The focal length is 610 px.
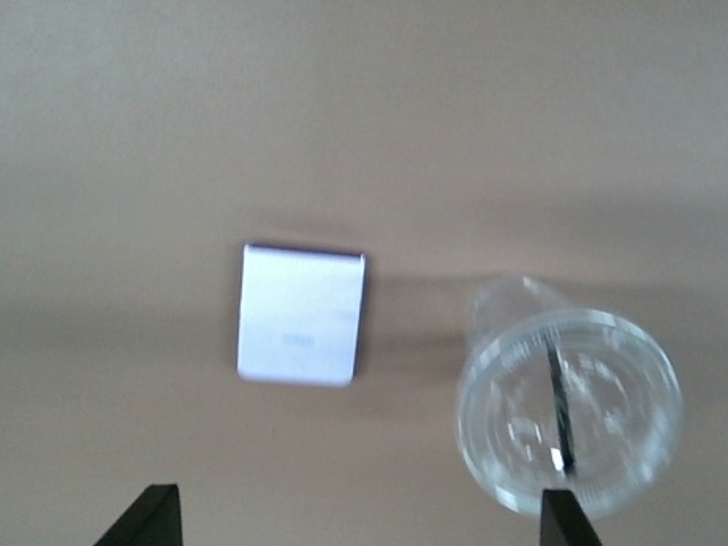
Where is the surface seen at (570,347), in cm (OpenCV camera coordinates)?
(9.1, 3.3, 26.3)

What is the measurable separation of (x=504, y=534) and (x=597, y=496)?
0.619 feet

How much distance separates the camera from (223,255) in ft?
1.30

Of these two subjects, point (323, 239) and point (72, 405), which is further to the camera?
point (72, 405)

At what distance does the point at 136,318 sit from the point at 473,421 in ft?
0.79

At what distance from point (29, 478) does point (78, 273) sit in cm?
15.8

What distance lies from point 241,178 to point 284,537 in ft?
0.85

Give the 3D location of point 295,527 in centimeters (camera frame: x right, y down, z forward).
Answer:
(-4.9, 18.5, 44.4)

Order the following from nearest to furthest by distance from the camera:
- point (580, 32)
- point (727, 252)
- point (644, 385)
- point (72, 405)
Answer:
point (644, 385), point (580, 32), point (727, 252), point (72, 405)

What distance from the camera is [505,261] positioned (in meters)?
0.39

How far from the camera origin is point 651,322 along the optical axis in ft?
1.30

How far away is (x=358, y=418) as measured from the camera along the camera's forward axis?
0.42 m

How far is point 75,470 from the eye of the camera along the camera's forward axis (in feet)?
1.44

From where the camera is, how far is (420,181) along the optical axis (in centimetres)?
38.0

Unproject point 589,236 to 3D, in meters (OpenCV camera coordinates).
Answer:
(0.145, -0.023, 0.384)

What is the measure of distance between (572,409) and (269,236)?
21.3cm

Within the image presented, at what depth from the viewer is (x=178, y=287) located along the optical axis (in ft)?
1.32

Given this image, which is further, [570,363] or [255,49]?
[255,49]

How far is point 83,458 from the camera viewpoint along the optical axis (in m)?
0.43

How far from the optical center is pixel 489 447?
0.27 m

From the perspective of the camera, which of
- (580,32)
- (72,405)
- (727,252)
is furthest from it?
(72,405)

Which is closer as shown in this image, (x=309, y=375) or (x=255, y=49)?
(x=255, y=49)

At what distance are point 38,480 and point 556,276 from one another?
38.3 cm
